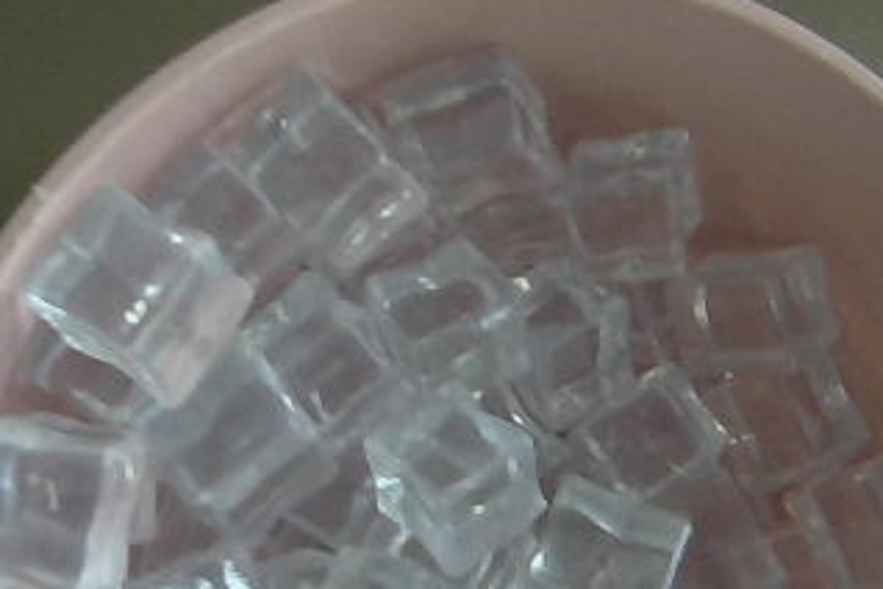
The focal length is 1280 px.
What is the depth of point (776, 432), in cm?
25.2
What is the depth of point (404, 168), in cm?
22.4
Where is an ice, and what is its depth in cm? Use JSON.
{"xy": [137, 290], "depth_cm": 19.0}
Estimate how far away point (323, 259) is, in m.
0.217
